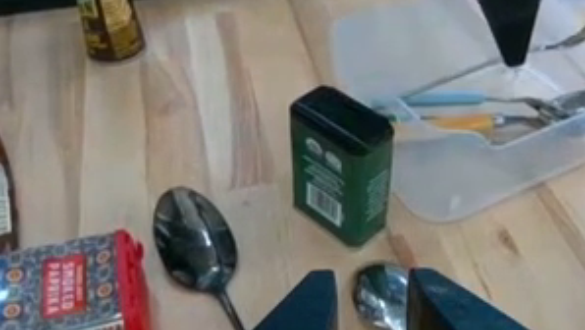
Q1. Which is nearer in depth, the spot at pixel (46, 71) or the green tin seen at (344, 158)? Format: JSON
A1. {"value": "green tin seen at (344, 158)"}

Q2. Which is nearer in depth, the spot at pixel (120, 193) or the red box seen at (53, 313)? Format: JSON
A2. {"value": "red box seen at (53, 313)"}

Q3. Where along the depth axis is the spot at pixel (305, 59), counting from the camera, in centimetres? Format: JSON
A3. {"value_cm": 54.4}

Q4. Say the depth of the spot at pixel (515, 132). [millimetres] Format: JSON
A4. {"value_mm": 450}

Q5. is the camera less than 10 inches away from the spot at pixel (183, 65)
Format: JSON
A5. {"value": false}

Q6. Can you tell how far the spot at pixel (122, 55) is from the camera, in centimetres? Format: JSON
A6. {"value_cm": 54.7}

